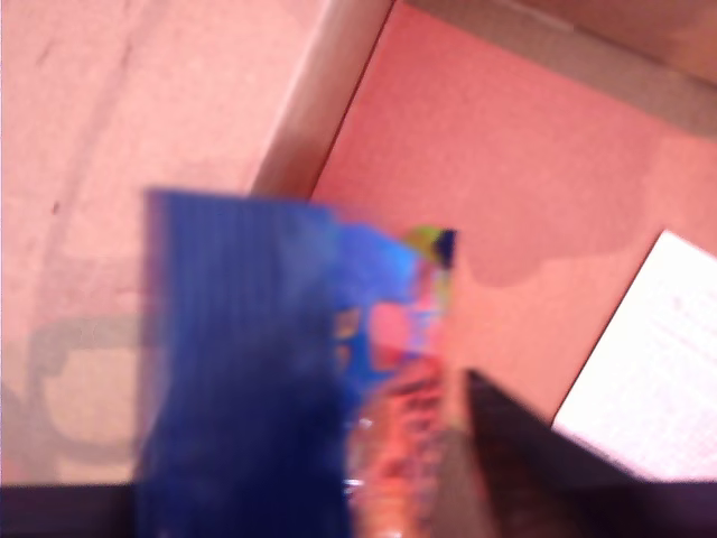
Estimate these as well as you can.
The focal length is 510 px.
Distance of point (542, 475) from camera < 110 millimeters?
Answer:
Yes.
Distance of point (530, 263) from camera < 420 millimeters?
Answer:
Yes.
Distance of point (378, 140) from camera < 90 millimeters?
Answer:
No.
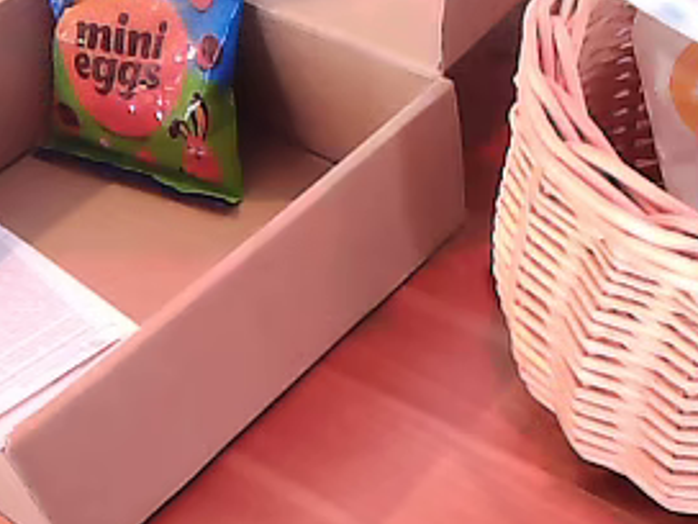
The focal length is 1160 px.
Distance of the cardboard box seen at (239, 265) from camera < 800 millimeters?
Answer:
Yes.
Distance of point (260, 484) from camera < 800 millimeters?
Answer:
Yes.
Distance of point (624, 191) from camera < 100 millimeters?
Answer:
No.
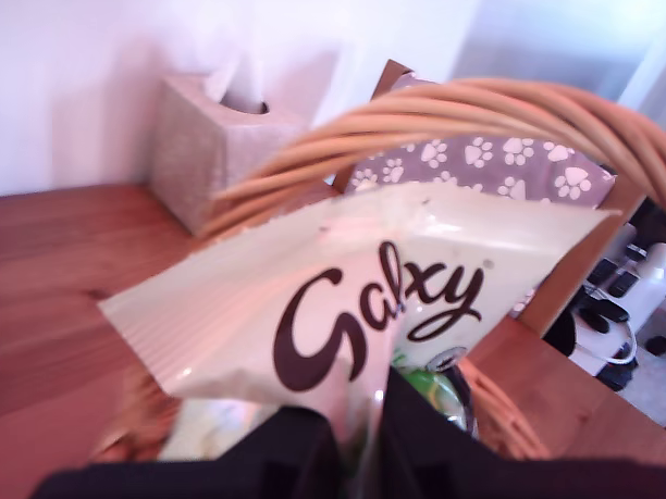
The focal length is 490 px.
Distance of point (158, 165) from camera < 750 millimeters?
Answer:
Yes.
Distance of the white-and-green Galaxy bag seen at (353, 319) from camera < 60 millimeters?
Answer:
No.
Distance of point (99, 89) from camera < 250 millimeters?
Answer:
No.
